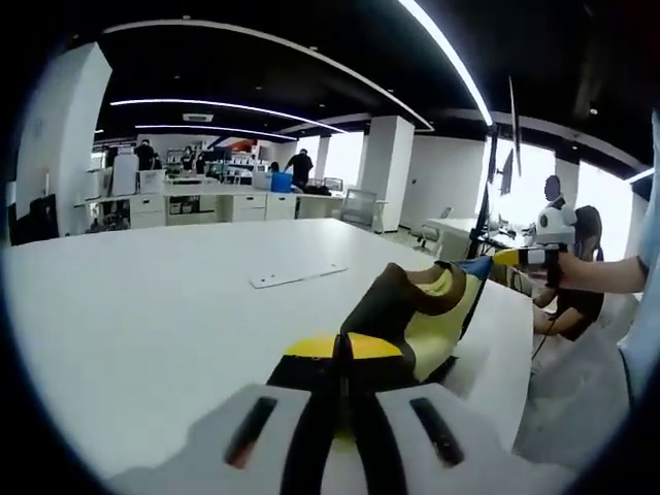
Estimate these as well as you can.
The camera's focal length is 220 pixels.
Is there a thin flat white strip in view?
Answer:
yes
